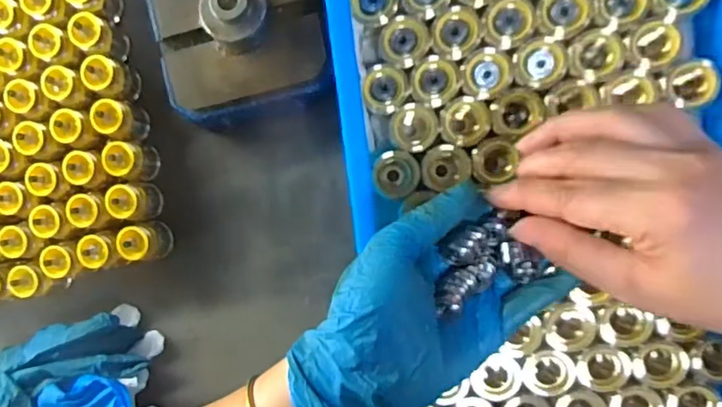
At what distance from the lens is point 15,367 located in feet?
1.381

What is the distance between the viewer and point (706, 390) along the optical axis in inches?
15.60

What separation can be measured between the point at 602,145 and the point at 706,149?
0.146 feet

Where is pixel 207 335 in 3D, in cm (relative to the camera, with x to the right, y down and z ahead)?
(-13.1, 11.1, 46.5)

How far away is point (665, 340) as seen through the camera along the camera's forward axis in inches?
15.54

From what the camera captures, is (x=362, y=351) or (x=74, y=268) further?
(x=74, y=268)

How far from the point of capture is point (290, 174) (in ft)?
1.488

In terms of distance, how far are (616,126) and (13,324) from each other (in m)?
0.479

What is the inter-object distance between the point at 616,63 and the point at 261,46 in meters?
0.228

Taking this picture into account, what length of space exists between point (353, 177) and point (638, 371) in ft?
0.724

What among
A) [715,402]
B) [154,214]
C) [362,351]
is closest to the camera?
[362,351]

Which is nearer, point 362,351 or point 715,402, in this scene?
point 362,351

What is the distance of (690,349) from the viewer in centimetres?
39.3

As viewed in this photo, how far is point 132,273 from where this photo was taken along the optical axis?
46.7 centimetres

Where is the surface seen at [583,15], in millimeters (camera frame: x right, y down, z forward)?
(131, -112, 395)

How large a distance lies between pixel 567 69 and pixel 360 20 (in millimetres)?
133

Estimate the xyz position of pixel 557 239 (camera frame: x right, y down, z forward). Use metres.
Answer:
(0.089, 0.018, 0.292)

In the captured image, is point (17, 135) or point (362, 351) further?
point (17, 135)

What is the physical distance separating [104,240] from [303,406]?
222mm

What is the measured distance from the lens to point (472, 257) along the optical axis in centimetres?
30.8

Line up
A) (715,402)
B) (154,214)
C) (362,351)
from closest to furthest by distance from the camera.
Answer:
(362,351) < (715,402) < (154,214)

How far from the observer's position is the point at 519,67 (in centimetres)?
39.3

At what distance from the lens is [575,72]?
399mm
